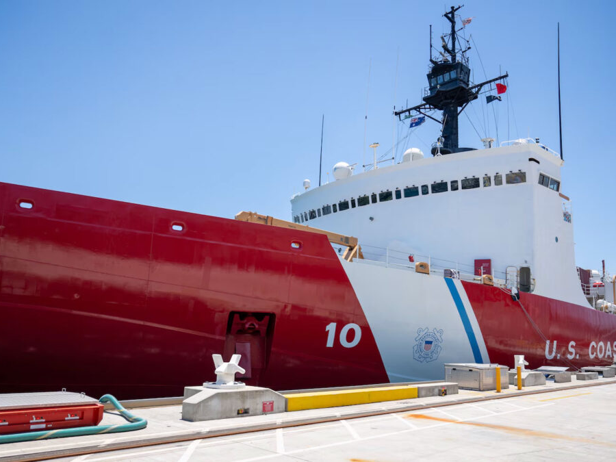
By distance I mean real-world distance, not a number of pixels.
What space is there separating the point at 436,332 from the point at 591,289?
1504cm

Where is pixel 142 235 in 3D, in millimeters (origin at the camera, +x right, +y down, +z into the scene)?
(-2414, 70, 7481)

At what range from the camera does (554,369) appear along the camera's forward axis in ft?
44.8

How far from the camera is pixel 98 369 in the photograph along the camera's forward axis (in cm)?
713

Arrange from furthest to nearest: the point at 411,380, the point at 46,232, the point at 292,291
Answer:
the point at 411,380
the point at 292,291
the point at 46,232

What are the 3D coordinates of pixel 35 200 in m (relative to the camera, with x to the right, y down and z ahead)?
(-3.67, -0.41, 6.90)

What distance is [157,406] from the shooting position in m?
6.95

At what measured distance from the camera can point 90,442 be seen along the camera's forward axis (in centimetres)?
488

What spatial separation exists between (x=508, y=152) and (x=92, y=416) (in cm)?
1274

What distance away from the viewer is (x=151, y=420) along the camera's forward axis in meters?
6.00

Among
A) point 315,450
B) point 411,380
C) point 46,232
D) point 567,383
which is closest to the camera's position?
point 315,450

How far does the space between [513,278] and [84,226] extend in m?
11.2

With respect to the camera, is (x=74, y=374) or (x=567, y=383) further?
(x=567, y=383)

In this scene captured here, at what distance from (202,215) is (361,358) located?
4062 mm

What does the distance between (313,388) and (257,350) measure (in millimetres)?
1240

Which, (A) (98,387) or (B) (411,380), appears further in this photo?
(B) (411,380)

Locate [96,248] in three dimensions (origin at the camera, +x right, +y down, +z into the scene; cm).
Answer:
(-296, 25, 714)

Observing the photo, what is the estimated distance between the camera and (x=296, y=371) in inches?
343

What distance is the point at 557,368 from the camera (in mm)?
13708

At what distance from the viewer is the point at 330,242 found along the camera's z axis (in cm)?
951

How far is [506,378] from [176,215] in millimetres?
7939

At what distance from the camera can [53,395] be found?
5801mm

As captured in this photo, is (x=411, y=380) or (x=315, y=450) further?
(x=411, y=380)
